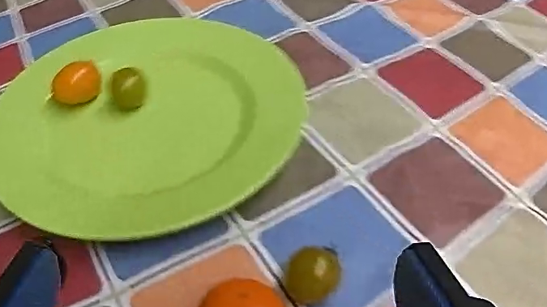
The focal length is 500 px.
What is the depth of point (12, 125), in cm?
32.8
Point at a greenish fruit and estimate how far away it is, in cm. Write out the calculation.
Pixel: (313, 273)
Opposite edges: (281, 277), (341, 277)
Size in the image = 341 - 281 = 60 px
Real size ≈ 2.8 cm
Distance = focal length × real size / size in the image = 500 × 2.8 / 60 = 23.3 cm
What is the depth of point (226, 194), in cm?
26.3
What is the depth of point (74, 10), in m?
0.49
